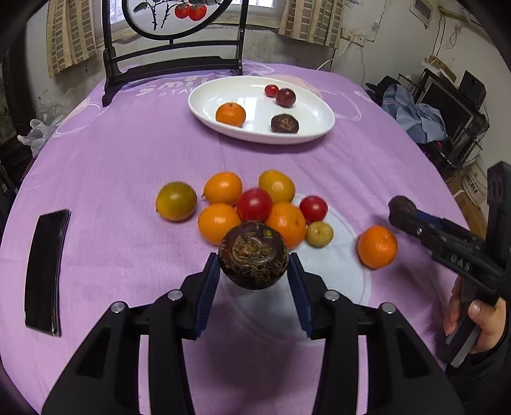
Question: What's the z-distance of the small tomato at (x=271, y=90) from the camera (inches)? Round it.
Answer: 14

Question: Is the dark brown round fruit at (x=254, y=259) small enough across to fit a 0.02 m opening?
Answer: no

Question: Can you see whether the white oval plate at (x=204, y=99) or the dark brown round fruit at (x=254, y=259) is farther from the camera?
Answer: white oval plate

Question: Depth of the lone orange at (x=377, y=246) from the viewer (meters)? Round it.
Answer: 0.16

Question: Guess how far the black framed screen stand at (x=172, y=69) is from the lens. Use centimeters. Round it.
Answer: 37

